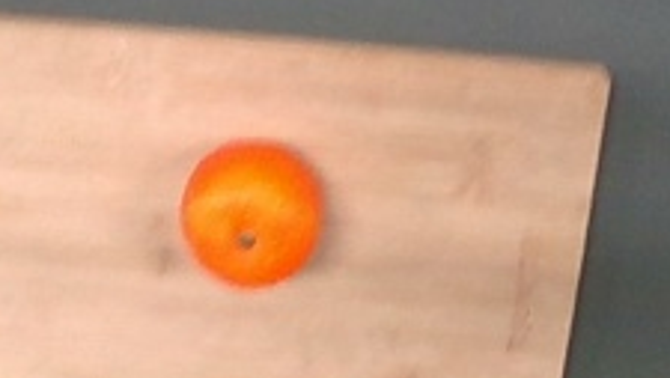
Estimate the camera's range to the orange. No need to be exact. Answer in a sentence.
The range from the camera to the orange is 21 in.
